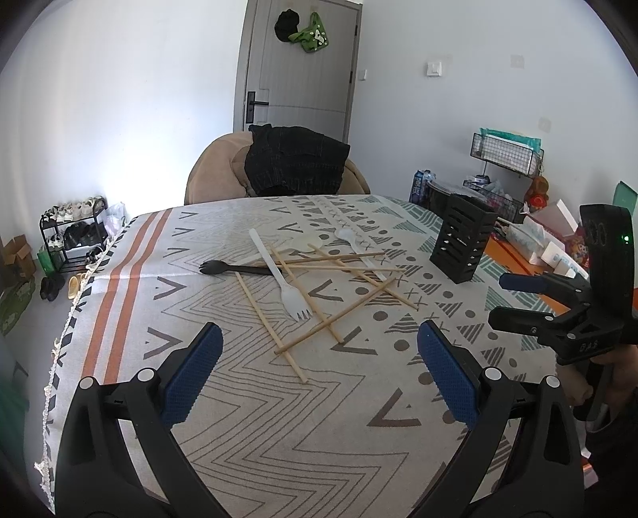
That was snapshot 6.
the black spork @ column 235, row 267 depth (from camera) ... 12.2 in
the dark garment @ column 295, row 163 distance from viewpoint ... 24.7 in
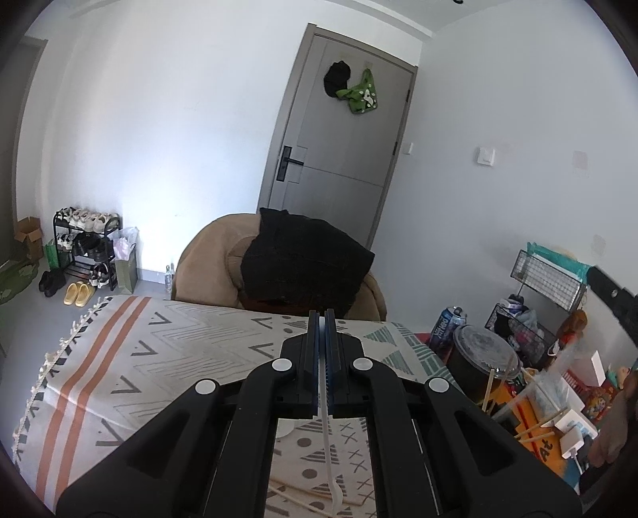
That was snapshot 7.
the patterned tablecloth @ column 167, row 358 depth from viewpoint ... 11.7 in
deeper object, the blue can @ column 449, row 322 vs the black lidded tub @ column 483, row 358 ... The blue can
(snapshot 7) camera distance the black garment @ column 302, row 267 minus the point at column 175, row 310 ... 5.4 in
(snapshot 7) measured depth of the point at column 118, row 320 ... 12.5 in
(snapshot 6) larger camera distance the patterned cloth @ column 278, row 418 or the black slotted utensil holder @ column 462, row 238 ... The black slotted utensil holder
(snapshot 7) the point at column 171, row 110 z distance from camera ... 46.1 in
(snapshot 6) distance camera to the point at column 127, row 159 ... 48.0 in
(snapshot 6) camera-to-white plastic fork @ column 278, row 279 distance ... 11.9 in
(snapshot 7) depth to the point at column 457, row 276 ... 40.0 in
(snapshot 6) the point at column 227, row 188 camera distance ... 22.5 in
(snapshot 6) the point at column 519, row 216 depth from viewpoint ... 23.5 in
